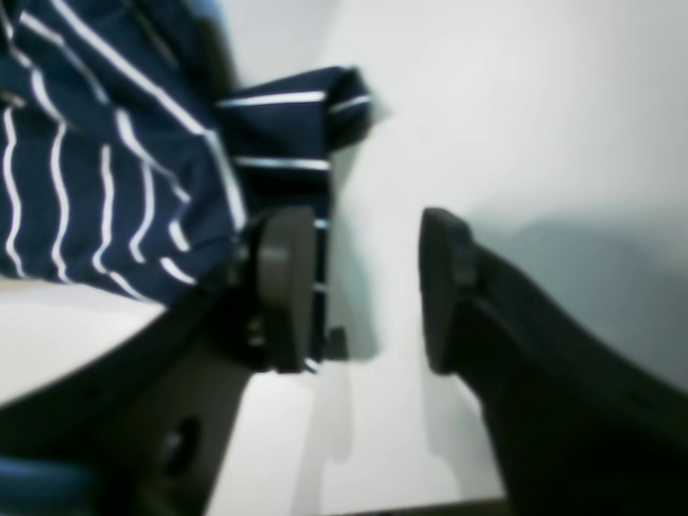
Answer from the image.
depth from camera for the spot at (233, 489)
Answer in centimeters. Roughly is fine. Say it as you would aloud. Eighteen centimetres
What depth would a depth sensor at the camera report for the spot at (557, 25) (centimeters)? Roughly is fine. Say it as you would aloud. Sixteen centimetres
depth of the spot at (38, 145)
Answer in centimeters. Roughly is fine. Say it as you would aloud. Twenty-one centimetres
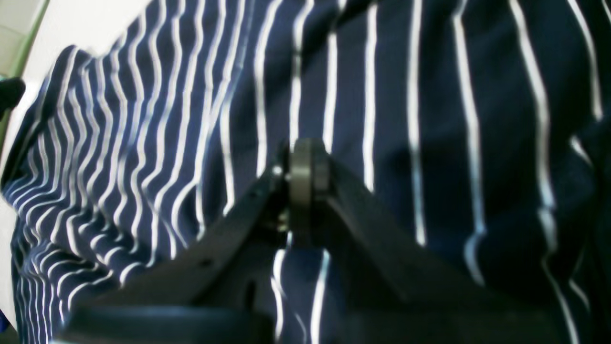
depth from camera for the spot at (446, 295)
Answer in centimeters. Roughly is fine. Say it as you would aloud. Five centimetres
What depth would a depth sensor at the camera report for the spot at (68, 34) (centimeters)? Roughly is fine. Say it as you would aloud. Forty centimetres
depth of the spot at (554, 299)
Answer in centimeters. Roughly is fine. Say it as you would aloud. Eleven centimetres
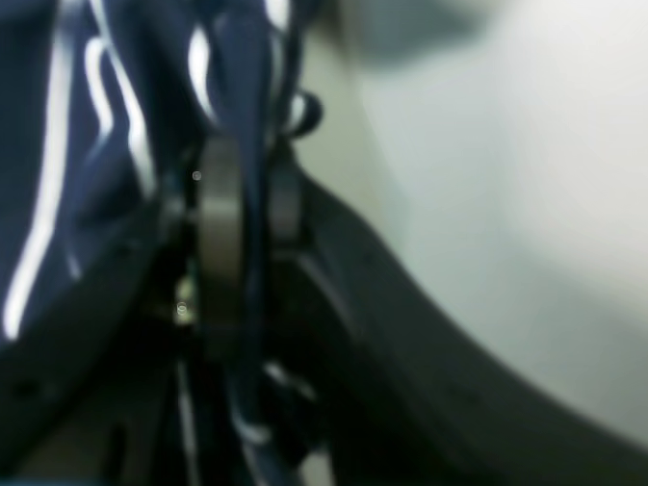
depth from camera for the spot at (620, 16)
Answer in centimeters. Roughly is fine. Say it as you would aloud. Fifteen centimetres
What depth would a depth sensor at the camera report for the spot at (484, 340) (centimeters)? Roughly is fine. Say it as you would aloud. Fifteen centimetres
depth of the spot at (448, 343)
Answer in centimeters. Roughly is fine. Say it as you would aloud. Seven centimetres
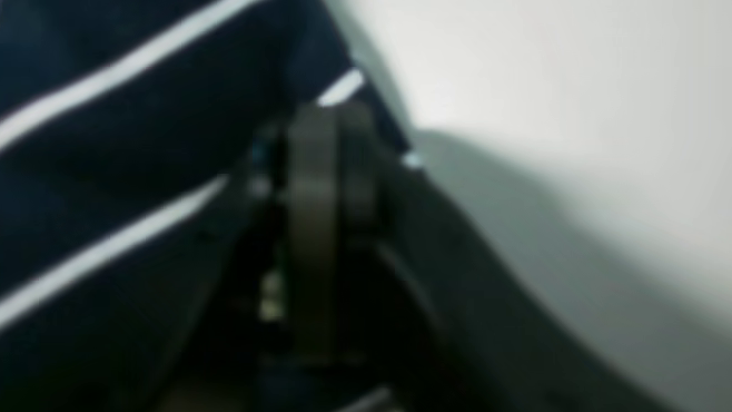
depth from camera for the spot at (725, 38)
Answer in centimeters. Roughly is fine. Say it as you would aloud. Ten centimetres
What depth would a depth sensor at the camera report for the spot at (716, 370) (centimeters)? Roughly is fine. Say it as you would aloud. Ten centimetres
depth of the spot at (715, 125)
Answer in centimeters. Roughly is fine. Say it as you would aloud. Ten centimetres
